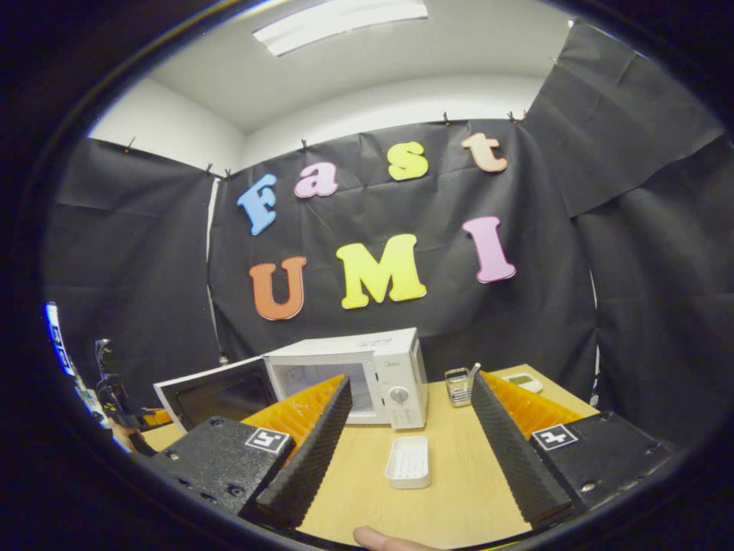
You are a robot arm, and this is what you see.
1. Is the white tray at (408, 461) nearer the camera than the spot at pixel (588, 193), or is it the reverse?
The white tray at (408, 461)
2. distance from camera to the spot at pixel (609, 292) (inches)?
22.1 inches
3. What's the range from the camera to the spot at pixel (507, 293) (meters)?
0.847 meters
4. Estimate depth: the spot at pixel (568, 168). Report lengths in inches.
25.8 inches
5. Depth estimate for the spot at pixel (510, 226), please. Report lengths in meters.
0.855 meters
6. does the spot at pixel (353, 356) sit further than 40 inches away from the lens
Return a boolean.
False
